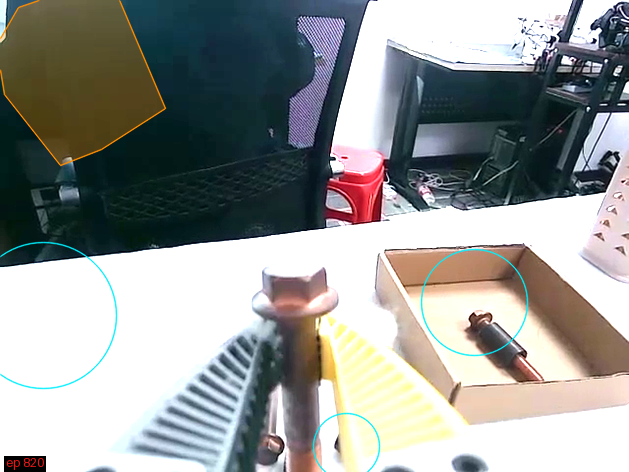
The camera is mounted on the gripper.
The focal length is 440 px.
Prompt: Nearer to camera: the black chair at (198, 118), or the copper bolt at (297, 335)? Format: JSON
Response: {"answer": "copper bolt"}

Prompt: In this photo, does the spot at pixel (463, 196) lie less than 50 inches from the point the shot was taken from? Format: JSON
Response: {"answer": false}

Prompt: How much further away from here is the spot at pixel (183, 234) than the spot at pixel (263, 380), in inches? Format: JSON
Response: {"answer_in": 29.0}

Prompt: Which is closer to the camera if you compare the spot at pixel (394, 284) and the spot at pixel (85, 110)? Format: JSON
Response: {"answer": "spot at pixel (394, 284)"}

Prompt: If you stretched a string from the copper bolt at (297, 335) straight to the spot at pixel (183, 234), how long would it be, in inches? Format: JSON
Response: {"answer_in": 30.2}

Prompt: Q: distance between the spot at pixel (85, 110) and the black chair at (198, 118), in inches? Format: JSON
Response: {"answer_in": 6.5}

